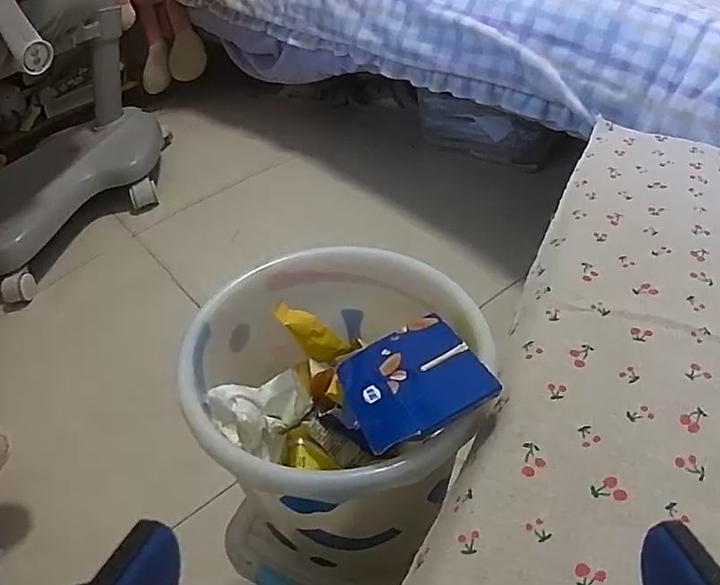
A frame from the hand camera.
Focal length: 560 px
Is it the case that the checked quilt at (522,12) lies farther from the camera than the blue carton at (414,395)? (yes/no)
yes
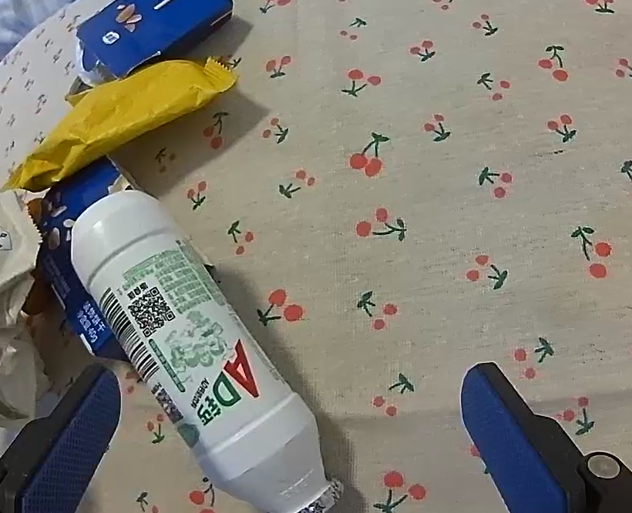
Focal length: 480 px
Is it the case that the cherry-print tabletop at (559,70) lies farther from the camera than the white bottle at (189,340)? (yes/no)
yes
